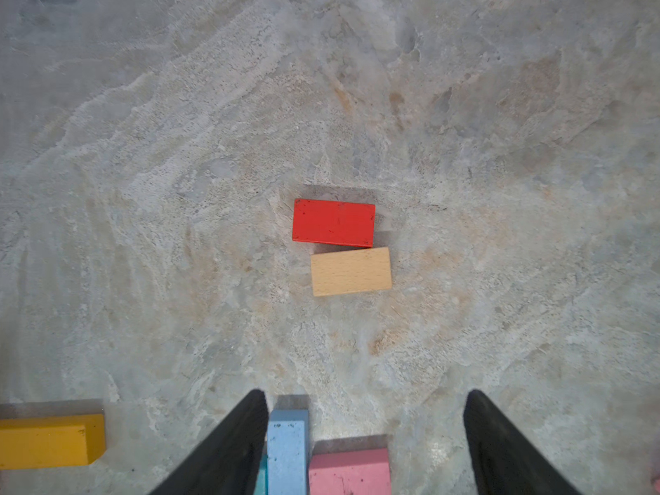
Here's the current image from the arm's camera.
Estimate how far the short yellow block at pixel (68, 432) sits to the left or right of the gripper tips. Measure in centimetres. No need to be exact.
Around 22 centimeters left.
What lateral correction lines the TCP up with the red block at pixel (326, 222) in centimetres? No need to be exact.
Maybe 3 centimeters left.
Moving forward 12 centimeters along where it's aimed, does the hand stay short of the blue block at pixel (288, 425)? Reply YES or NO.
NO
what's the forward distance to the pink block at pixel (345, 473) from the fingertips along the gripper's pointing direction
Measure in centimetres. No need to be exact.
Roughly 5 centimeters ahead of the tips.
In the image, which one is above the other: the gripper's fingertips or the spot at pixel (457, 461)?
The gripper's fingertips appear above the spot at pixel (457, 461) in the image.
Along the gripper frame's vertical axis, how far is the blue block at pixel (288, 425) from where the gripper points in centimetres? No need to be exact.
Should be 11 centimeters down.
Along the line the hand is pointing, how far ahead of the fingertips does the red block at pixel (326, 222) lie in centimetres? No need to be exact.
The red block at pixel (326, 222): 13 centimeters.
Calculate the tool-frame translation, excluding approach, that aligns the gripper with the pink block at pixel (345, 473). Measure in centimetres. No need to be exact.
The gripper should go 2 centimeters left and 14 centimeters down.
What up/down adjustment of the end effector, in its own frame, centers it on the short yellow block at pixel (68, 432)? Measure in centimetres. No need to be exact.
You'd move 12 centimeters down.
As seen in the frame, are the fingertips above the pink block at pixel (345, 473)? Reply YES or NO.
YES.
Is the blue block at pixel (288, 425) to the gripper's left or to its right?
Left, I think.
